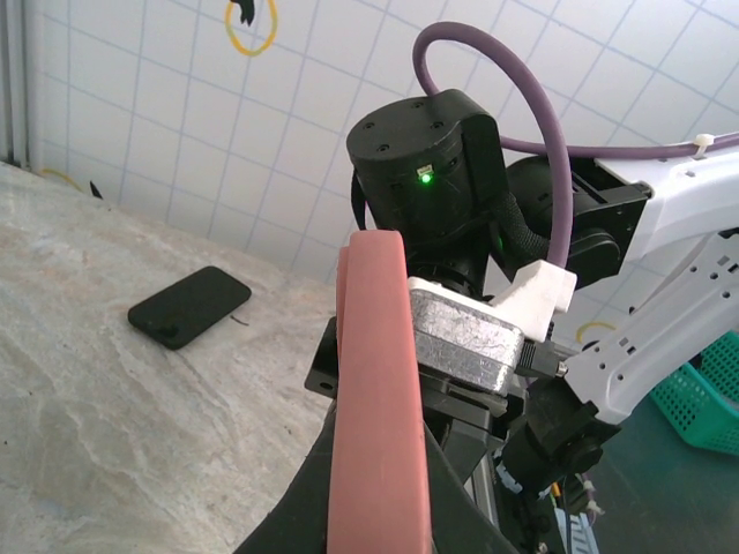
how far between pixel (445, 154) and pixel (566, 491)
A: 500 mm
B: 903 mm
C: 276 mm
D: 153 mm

A

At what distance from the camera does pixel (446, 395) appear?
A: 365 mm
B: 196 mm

B

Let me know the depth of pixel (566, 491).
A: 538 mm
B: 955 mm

A

